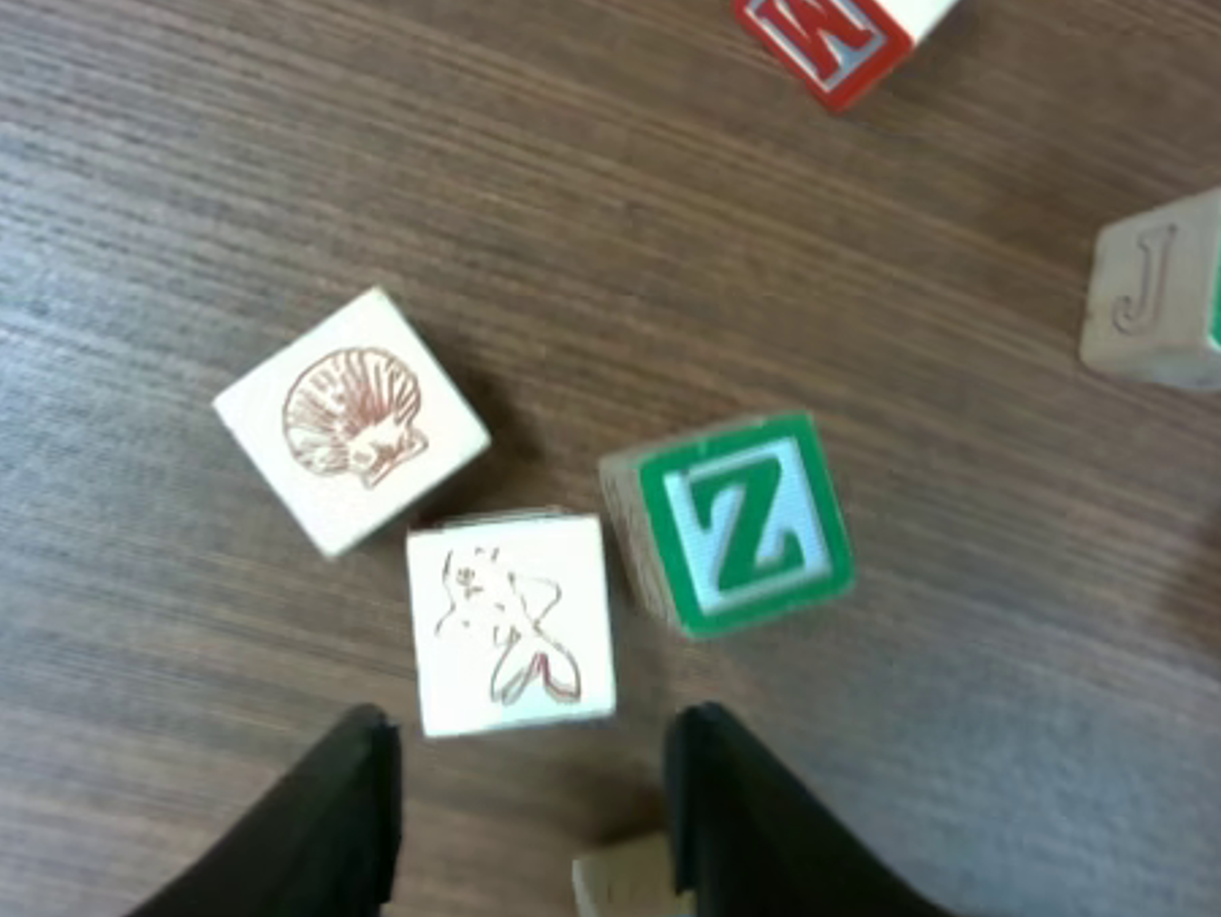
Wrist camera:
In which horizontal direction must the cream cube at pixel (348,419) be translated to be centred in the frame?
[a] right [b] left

a

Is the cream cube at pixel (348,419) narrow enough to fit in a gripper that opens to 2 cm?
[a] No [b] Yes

a

